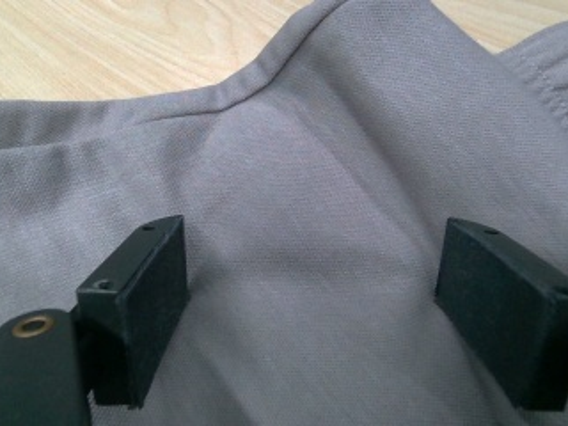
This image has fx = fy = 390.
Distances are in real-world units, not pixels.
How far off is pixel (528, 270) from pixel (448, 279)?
About 0.8 inches apart.

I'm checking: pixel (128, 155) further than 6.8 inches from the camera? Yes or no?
No

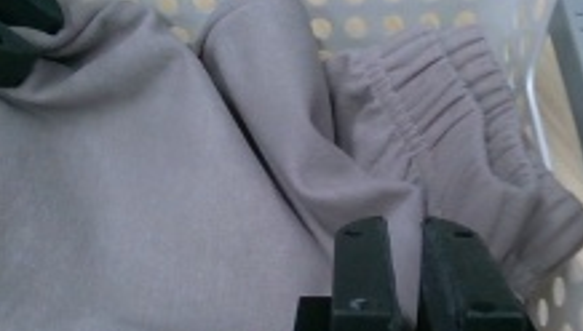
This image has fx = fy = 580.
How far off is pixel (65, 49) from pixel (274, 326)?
About 4.8 inches apart.

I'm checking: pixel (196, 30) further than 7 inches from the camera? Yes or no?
Yes

